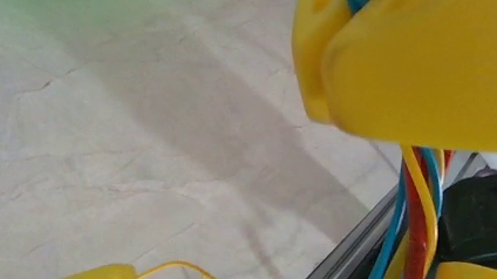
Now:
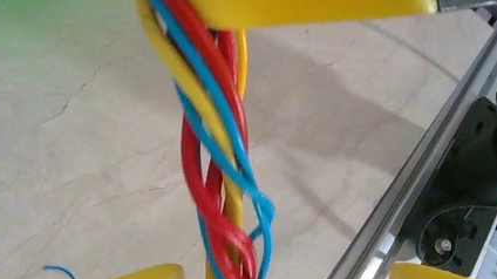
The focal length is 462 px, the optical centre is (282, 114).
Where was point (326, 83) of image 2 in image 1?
[292, 142]
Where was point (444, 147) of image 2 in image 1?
[382, 231]
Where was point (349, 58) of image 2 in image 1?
[315, 127]
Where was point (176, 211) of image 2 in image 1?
[129, 218]
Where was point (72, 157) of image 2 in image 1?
[39, 134]
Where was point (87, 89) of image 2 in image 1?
[73, 75]
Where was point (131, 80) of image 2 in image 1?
[118, 81]
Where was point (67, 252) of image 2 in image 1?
[7, 227]
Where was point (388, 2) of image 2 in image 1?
moved
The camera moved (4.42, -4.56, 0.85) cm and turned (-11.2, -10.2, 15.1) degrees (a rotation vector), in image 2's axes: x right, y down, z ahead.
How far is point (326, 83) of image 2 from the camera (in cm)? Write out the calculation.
In image 1: (292, 142)
Lens distortion: small
With the camera's turn undone = (292, 142) rotated by (11.2, 10.2, -15.1) degrees = (370, 37)
Parallax in y = 37 - 83 = -46 px
Pixels from centre = 37 - 114 = -77 px
Depth = (focal length * move down - pixels from centre * move ahead) / parallax = (462 * (-4.56) - (-77) * 0.85) / (-46) = (-2106.72 - (-65.45)) / (-46) = -2041.27 / (-46) = 44.4 cm
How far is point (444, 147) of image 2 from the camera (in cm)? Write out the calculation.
In image 1: (382, 231)
Lens distortion: small
With the camera's turn undone = (382, 231) rotated by (11.2, 10.2, -15.1) degrees = (485, 101)
Parallax in y = 101 - 147 = -46 px
Pixels from centre = 101 - 114 = -13 px
Depth = (focal length * move down - pixels from centre * move ahead) / parallax = (462 * (-4.56) - (-13) * 0.85) / (-46) = (-2106.72 - (-11.05)) / (-46) = -2095.67 / (-46) = 45.6 cm
